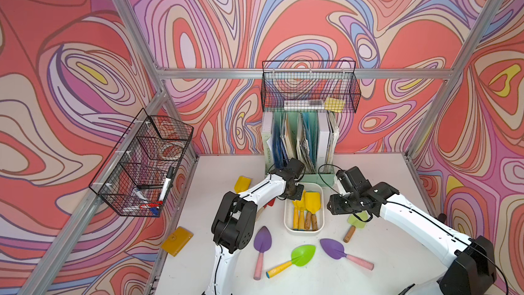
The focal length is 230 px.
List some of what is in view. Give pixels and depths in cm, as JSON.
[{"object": "green scoop yellow handle", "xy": [301, 256], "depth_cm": 87.8}, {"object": "yellow sponge in basket", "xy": [332, 104], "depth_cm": 92.7}]
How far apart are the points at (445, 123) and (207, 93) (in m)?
1.071
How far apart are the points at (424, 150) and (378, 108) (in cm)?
33.2
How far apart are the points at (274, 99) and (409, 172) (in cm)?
76.8
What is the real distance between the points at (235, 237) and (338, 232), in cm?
51.9
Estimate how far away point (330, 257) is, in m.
0.869
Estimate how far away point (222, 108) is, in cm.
105.6
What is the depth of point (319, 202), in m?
1.002
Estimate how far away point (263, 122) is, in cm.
98.3
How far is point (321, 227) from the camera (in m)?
0.889
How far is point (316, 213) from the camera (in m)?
0.994
